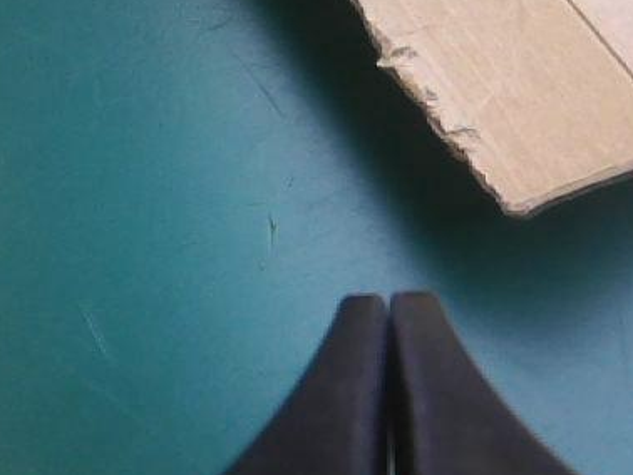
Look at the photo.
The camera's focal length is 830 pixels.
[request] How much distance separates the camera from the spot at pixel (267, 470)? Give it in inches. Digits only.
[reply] 3.1
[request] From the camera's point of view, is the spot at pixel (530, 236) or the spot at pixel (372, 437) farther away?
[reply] spot at pixel (530, 236)
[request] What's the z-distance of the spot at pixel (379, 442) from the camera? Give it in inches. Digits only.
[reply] 3.7
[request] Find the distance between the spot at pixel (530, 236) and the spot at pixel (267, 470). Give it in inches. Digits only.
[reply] 7.0
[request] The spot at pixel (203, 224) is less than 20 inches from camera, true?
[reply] yes
